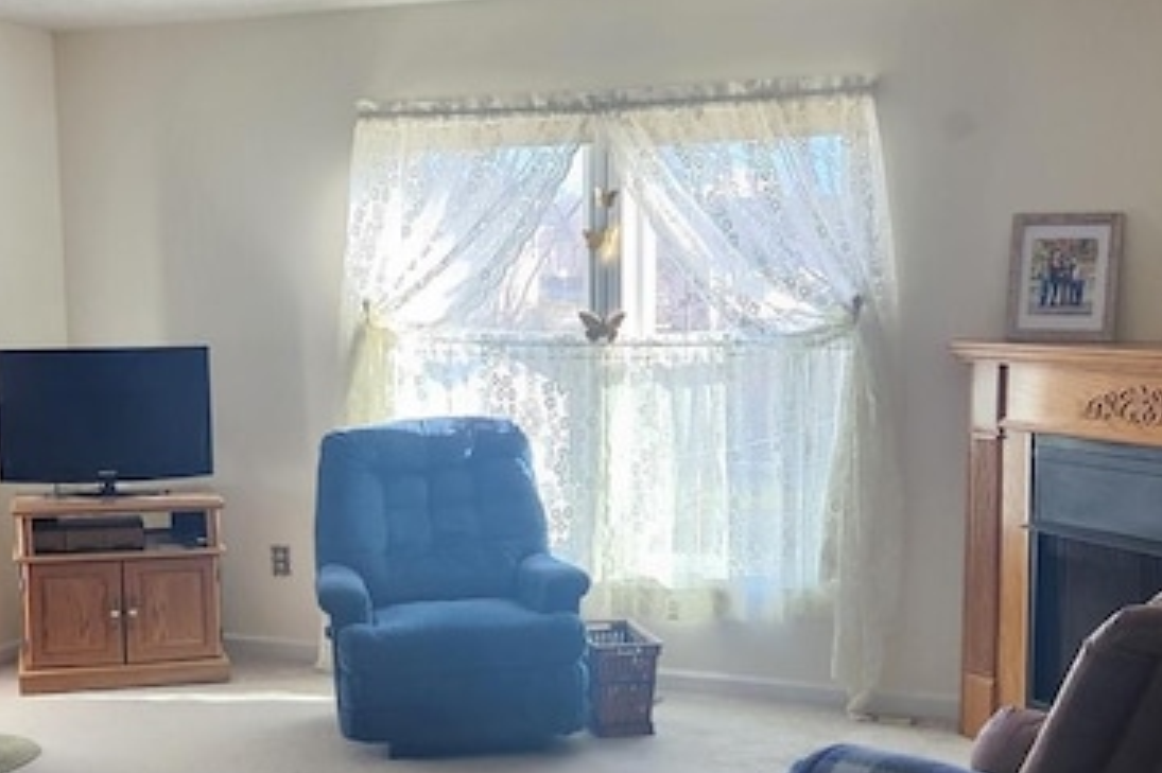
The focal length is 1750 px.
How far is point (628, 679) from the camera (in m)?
5.70
